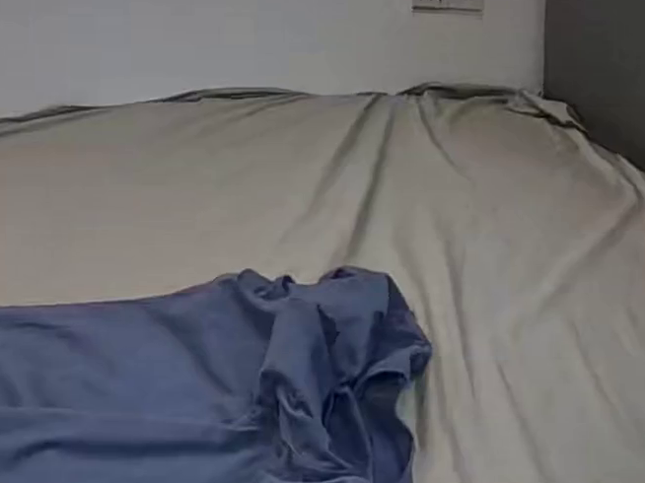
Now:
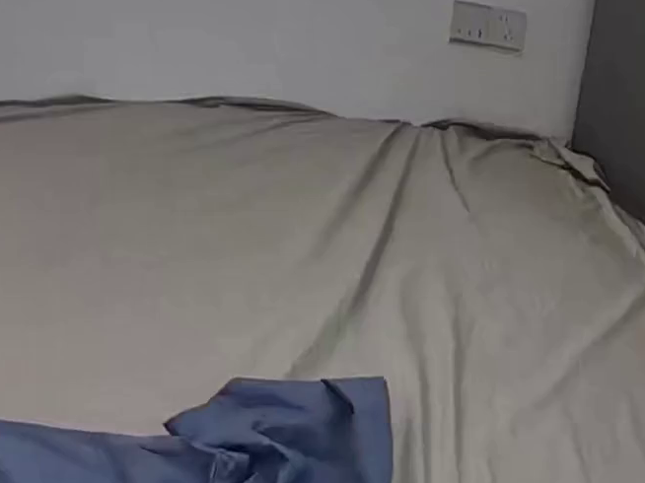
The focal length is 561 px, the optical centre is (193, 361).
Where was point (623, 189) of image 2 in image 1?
[597, 126]
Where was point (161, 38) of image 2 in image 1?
[137, 42]
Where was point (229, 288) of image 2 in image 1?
[231, 249]
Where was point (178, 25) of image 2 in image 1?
[151, 27]
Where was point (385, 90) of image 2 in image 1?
[357, 64]
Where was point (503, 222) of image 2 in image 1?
[484, 167]
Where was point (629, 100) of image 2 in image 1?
[592, 40]
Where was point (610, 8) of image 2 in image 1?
out of view
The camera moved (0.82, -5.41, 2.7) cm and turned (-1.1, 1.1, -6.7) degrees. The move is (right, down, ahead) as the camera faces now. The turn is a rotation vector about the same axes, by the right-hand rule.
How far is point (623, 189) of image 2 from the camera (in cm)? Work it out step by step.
Same point in image 1: (597, 126)
Lens distortion: too large to triangulate
Depth ≈ 85.1 cm
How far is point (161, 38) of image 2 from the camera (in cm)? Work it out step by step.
Same point in image 1: (137, 42)
Lens distortion: too large to triangulate
Depth ≈ 116.6 cm
